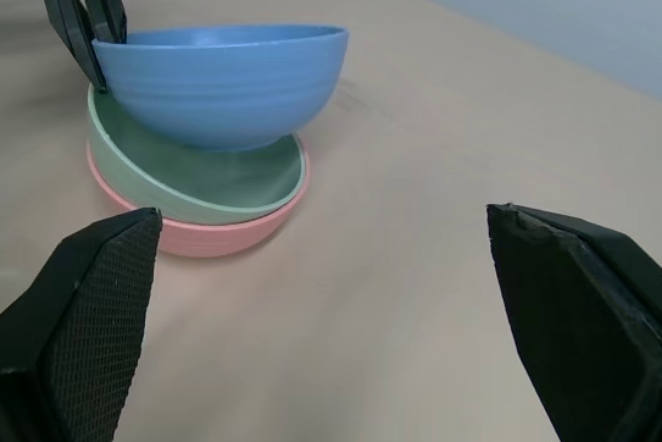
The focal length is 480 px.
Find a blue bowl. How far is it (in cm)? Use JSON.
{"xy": [220, 89], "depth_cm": 22.4}
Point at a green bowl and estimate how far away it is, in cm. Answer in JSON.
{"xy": [231, 191], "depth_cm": 31.1}
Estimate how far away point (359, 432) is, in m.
0.230
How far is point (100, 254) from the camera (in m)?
0.074
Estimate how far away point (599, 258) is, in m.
0.070
